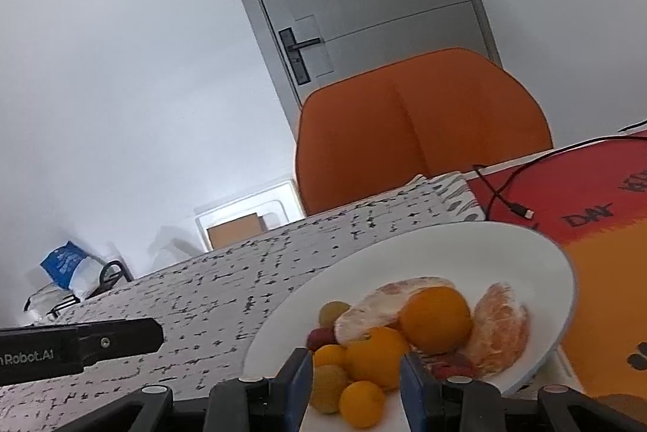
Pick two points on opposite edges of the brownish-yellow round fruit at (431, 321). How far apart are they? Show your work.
True span ≈ 3.9 cm
Endpoints: (403, 334), (467, 305)
Apparent span = √((467 - 403)² + (334 - 305)²) = 70 px
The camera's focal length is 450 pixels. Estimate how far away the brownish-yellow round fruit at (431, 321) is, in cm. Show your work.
Depth = focal length × true span / apparent span = 450 × 3.9 / 70 = 25.1 cm
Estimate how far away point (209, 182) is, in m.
1.807
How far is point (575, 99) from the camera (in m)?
1.108
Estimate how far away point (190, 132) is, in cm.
172.1
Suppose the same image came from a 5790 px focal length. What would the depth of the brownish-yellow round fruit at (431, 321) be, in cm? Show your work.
Depth = focal length × true span / apparent span = 5790 × 3.9 / 70 = 322.6 cm
